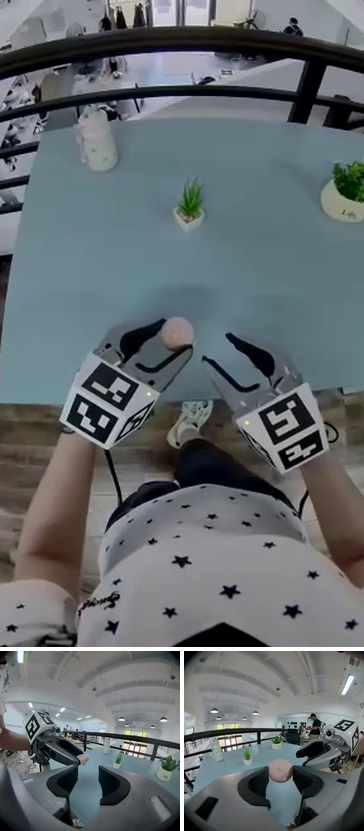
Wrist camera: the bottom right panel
<question>Is the spot at pixel column 289, row 716 nearer the camera than the spot at pixel column 274, row 710, or is it the reverse?</question>
<answer>the spot at pixel column 274, row 710</answer>
<question>Could you tell me how far apart the spot at pixel column 301, row 697 and the spot at pixel column 242, row 704 really are?</question>
<answer>about 15.9 feet</answer>
<question>How far off is the tape measure at pixel column 281, row 771 from whoever took this picture?</question>
<answer>about 0.3 feet</answer>
<question>How much distance separates the camera from the spot at pixel column 317, row 699?</question>
<answer>about 6.9 feet</answer>
<question>What depth would a depth sensor at the camera report for the spot at pixel column 299, row 720?</question>
<answer>about 15.2 feet</answer>
<question>Which is more close to camera, the spot at pixel column 327, row 758 or the spot at pixel column 242, row 704?</question>
<answer>the spot at pixel column 327, row 758</answer>
<question>Compute the depth of the spot at pixel column 301, row 697 in camera coordinates.</question>
<answer>about 8.7 feet</answer>
